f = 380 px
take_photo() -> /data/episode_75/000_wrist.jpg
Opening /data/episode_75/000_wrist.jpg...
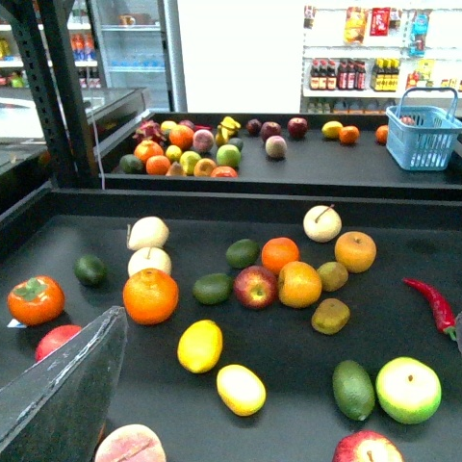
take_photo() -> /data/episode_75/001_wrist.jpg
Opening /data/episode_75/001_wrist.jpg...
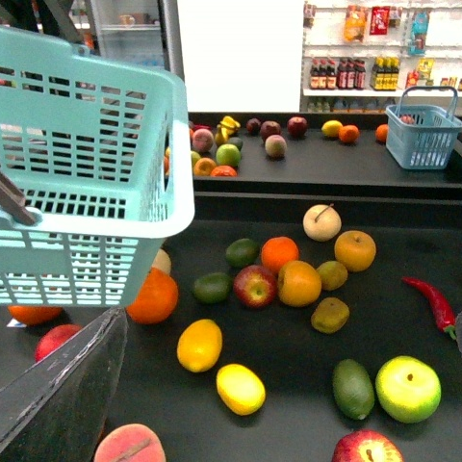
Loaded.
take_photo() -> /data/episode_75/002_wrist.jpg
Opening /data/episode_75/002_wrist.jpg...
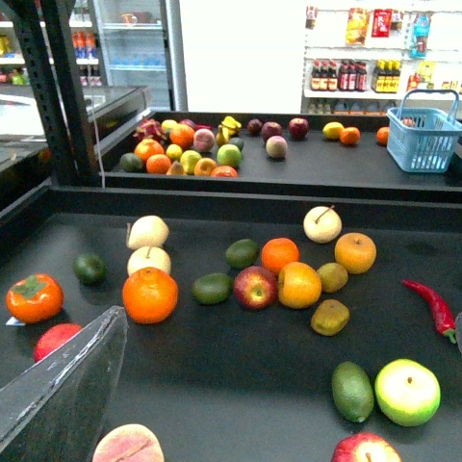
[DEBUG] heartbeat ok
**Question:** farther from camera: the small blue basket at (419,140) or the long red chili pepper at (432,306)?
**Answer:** The small blue basket.

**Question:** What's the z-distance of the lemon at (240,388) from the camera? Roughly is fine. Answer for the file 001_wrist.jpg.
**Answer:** 53cm.

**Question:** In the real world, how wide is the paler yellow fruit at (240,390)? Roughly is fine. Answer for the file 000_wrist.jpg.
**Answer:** 8cm.

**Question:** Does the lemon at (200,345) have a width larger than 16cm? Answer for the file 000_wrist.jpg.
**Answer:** No.

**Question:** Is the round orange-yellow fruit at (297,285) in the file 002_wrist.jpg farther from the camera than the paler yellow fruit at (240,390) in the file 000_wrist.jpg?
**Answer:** Yes.

